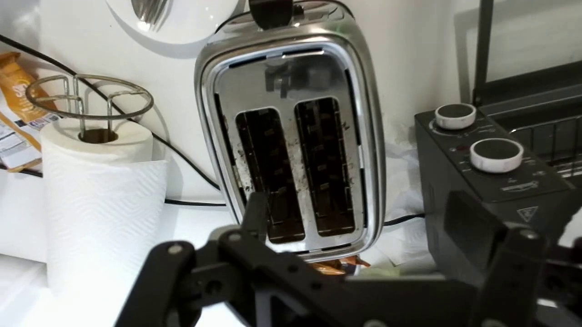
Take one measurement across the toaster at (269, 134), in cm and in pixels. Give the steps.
True size ≈ 14.6 cm
Edges: (207, 144), (380, 118)
Apparent size = √((380 − 207)² + (144 − 118)²) = 175 px
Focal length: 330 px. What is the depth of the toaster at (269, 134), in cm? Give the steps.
Depth = focal length × true size ÷ apparent size = 330 × 14.6 ÷ 175 = 27.5 cm
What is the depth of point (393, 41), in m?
0.408
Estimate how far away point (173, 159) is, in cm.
48.6
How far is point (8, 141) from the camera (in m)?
0.443
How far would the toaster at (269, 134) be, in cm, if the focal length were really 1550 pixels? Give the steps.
Depth = focal length × true size ÷ apparent size = 1550 × 14.6 ÷ 175 = 129.3 cm
